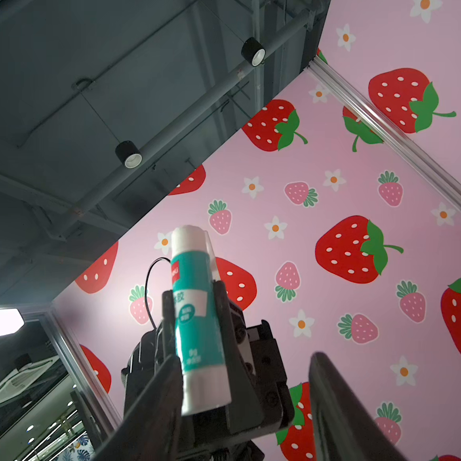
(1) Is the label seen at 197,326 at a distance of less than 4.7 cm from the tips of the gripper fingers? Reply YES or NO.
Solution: YES
